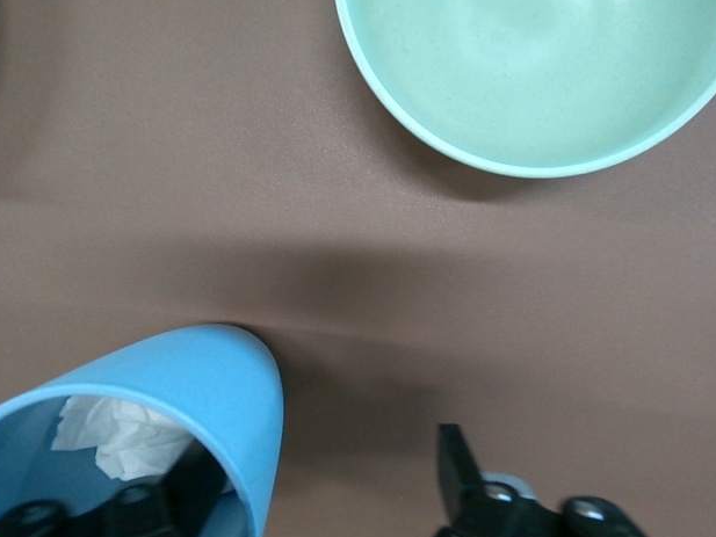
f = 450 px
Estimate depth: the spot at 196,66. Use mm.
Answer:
Approximately 193 mm.
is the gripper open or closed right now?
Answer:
open, with the fingers apart
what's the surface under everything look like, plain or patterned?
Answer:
it's a plain brown surface with a fine, slightly grainy texture and no obvious pattern.
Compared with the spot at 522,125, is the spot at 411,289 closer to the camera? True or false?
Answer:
False.
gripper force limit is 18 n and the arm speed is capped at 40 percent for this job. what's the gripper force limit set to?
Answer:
the gripper force limit is 18 n.
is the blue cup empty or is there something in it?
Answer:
it's not empty, there's some crumpled white paper or tissue inside.
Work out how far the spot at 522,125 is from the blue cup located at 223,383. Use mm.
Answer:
Approximately 147 mm.
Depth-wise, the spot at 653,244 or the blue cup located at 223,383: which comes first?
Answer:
The blue cup located at 223,383.
